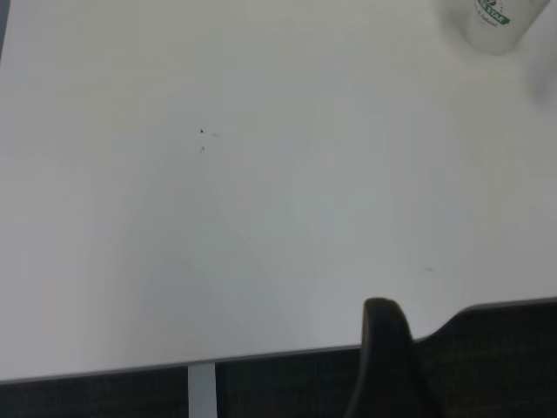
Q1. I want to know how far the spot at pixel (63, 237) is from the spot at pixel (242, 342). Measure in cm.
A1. 20.4 cm

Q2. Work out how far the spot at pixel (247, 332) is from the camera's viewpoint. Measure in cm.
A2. 47.9 cm

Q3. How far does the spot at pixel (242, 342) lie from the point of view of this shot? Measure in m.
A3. 0.475 m

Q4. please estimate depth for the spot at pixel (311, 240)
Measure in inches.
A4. 20.3 in

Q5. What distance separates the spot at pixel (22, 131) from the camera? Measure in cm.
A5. 57.0 cm

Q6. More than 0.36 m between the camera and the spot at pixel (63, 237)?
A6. yes

